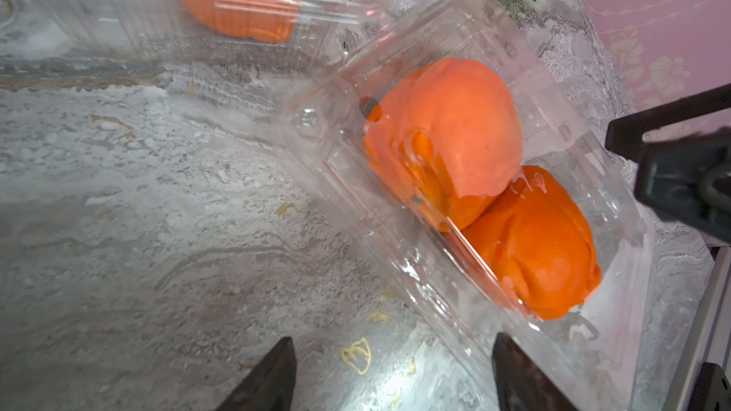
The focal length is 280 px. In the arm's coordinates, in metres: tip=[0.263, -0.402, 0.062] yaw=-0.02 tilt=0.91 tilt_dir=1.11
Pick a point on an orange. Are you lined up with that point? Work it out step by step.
Orange: at (530, 236)
Where the gripper would land, going straight down: (347, 330)
Gap right in the picture ≈ 0.065 m
Gap up in the picture ≈ 0.039 m
Picture right, in the arm's axes = (cos(yaw), sin(yaw)) = (cos(-0.02), sin(-0.02)) = (1.000, -0.020)
Picture up, in the arm's axes = (-sin(yaw), cos(yaw)) = (0.020, 1.000)
Move = gap right · picture right + gap up · picture up = 0.065 · (1.000, -0.020) + 0.039 · (0.020, 1.000) = (0.066, 0.038) m
New position = tip + move = (0.263, -0.402) + (0.066, 0.038) = (0.329, -0.364) m
Distance to move = √(0.066² + 0.038²) = 0.076 m
Lined up (within 0.02 m)? 0.076 ≥ 0.02, so no
